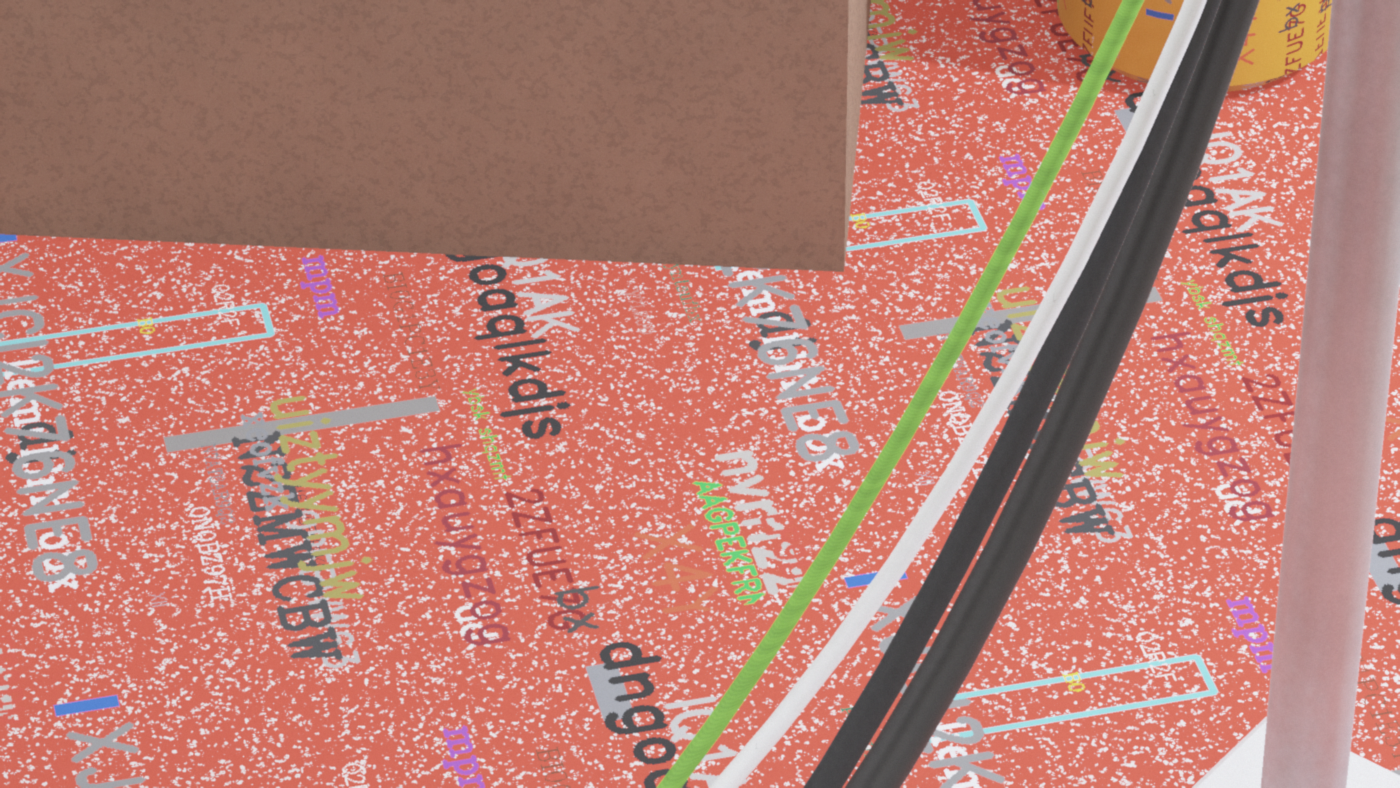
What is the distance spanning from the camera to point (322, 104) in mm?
1199

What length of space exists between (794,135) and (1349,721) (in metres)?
0.28

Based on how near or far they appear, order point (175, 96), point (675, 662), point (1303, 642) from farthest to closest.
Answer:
point (175, 96) > point (675, 662) > point (1303, 642)

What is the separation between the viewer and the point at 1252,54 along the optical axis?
1268 mm

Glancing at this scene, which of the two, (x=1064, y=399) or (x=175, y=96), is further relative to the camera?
(x=175, y=96)

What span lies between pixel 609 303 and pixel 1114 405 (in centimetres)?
13.3

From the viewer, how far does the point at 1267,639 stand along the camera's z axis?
1.10 metres

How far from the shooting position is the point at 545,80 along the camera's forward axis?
1188 mm

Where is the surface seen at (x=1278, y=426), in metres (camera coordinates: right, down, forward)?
(0.143, 0.008, 1.165)

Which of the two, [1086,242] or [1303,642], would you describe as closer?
[1086,242]

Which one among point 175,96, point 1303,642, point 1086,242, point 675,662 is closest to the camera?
point 1086,242

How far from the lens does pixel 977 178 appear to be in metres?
1.25

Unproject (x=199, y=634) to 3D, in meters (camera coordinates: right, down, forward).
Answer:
(-0.117, 0.056, 1.106)

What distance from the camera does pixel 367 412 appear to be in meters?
1.17

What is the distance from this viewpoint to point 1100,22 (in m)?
1.28

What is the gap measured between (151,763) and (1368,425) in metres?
0.30

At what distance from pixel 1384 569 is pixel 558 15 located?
0.25 m

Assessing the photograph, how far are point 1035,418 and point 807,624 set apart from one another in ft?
0.96

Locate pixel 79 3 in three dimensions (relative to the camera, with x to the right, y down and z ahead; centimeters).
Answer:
(-15.6, -9.8, 118.6)

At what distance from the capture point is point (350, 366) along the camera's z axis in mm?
1187

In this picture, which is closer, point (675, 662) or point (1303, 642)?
point (1303, 642)

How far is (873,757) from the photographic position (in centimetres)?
82.8

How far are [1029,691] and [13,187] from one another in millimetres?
312
